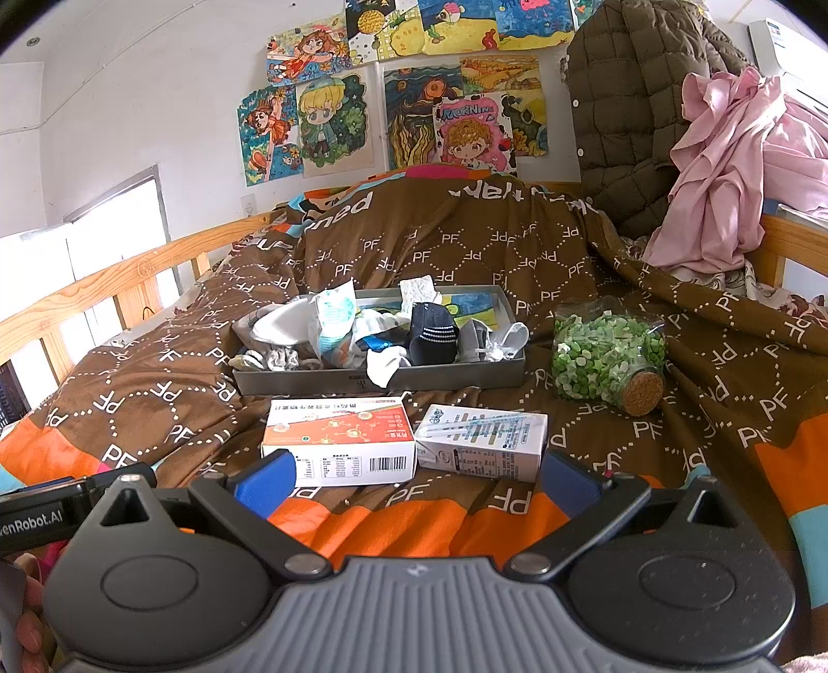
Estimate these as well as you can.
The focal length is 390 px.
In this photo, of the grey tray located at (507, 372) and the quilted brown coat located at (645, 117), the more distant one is the quilted brown coat.
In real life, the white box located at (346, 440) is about 4.9 inches long.
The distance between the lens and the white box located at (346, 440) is 12.0 inches.
